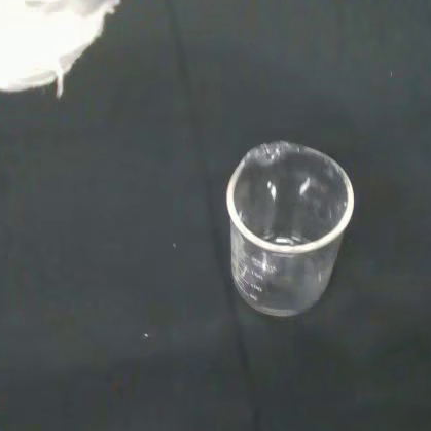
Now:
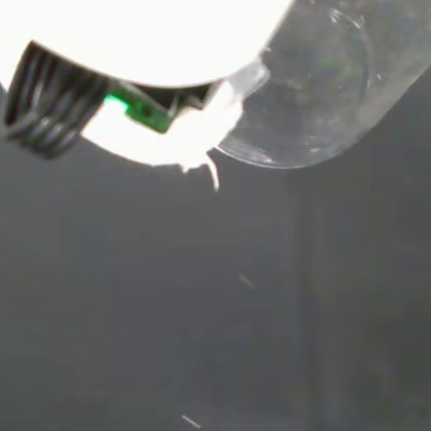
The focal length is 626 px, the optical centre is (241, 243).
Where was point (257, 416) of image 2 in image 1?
[193, 324]
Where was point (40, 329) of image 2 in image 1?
[44, 308]
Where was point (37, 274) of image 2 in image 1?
[36, 277]
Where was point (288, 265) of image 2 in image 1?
[200, 226]
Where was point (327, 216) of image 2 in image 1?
[224, 186]
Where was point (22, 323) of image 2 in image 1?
[32, 307]
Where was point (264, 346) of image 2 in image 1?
[191, 280]
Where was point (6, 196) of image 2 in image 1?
[8, 237]
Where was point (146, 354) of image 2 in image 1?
[113, 305]
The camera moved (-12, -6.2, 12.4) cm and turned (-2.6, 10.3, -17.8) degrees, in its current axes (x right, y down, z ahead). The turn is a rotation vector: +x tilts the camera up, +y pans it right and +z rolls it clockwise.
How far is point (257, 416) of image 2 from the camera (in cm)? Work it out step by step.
Same point in image 1: (193, 324)
Lens distortion: small
Corrected for the turn = (193, 324) rotated by (2.6, -10.3, 17.8) degrees = (60, 261)
Parallax in x = 60 - 257 = -197 px
Pixels from centre = 60 - 241 = -181 px
Depth = (focal length × move right - pixels from centre × move ahead) / parallax = (626 × (-12) - (-181) × 12.4) / (-197) = (-7512 - (-2244.4)) / (-197) = -5267.6 / (-197) = 26.7 cm
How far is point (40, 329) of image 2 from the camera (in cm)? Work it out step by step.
Same point in image 1: (44, 308)
Lens distortion: small
Corrected for the turn = (44, 308) rotated by (2.6, -10.3, 17.8) degrees = (-94, 197)
Parallax in x = -94 - 40 = -134 px
Pixels from centre = -94 - 241 = -335 px
Depth = (focal length × move right - pixels from centre × move ahead) / parallax = (626 × (-12) - (-335) × 12.4) / (-134) = (-7512 - (-4154)) / (-134) = -3358 / (-134) = 25.1 cm
